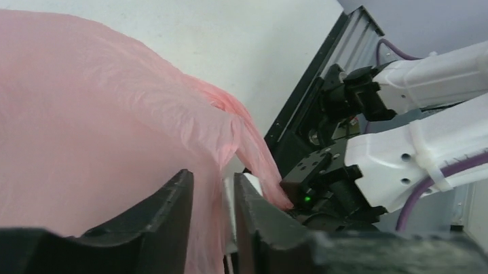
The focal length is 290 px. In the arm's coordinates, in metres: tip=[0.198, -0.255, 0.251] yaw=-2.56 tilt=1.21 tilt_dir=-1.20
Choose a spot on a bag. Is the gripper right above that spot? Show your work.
Bag: at (20, 171)
Going straight down, the gripper lands at: (120, 203)
Gap right in the picture ≈ -0.104 m
Gap up in the picture ≈ 0.024 m
Picture right, in the arm's axes = (cos(yaw), sin(yaw)) = (cos(-2.56), sin(-2.56)) = (-0.836, -0.549)
Picture up, in the arm's axes = (-sin(yaw), cos(yaw)) = (0.549, -0.836)
Move = gap right × picture right + gap up × picture up = -0.104 × (-0.836, -0.549) + 0.024 × (0.549, -0.836) = (0.100, 0.037) m
New position = tip + move = (0.198, -0.255) + (0.100, 0.037) = (0.298, -0.218) m
Length of the move = √(0.100² + 0.037²) = 0.107 m
Lined up (within 0.02 m)? 0.107 ≥ 0.02, so no
